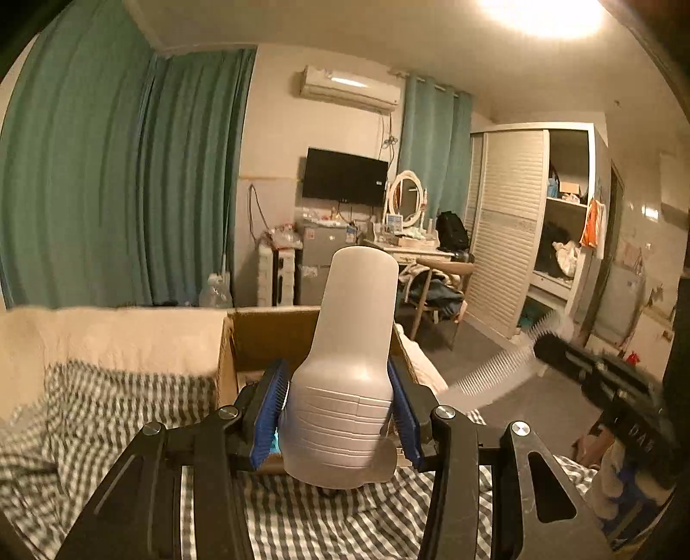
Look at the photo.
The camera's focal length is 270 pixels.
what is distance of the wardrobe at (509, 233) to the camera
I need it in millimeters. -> Depth: 1844 millimeters.
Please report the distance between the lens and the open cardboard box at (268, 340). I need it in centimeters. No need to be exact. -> Roughly 42 centimeters from the viewpoint.
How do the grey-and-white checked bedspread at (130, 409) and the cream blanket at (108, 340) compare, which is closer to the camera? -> the grey-and-white checked bedspread
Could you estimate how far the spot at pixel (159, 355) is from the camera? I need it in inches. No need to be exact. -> 16 inches from the camera.
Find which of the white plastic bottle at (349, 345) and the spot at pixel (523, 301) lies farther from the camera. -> The spot at pixel (523, 301) sits farther back.
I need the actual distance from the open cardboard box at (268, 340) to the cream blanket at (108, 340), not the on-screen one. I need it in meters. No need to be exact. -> Close to 0.38 meters.
